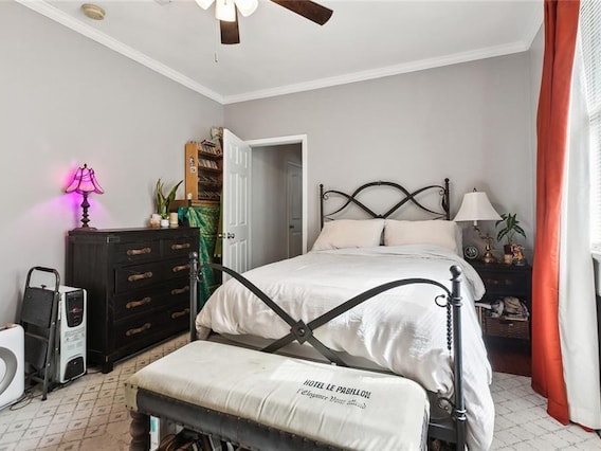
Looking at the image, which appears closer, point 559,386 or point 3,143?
point 559,386

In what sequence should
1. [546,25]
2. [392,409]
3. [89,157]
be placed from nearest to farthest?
1. [392,409]
2. [546,25]
3. [89,157]

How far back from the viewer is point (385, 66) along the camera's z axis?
3.36 meters

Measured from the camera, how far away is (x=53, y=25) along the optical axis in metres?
2.51

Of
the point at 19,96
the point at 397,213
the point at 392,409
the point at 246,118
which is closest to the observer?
the point at 392,409

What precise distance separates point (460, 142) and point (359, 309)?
2560 mm

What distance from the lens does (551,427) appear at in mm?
1613

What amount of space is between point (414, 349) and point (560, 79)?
5.85 ft

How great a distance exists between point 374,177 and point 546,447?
2.63 m

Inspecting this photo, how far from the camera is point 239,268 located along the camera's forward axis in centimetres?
395

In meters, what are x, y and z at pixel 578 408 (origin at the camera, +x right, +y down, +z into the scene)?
(1.51, 0.99, 1.59)

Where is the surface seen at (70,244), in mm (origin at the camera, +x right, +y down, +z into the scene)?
(-1872, 151, 2583)

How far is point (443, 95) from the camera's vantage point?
125 inches

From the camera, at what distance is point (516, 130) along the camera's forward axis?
9.52ft

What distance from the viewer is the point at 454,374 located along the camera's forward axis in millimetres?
1105

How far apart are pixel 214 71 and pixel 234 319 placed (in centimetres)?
300

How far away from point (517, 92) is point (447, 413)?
3112 mm

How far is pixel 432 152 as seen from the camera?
323 centimetres

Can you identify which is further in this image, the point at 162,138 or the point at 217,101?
the point at 217,101

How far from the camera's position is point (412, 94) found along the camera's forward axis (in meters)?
3.31

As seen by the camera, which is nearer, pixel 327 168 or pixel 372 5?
pixel 372 5

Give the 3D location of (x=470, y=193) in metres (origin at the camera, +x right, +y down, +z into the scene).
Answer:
(1.64, -0.31, 2.88)

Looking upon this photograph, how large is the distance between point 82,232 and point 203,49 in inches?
79.7
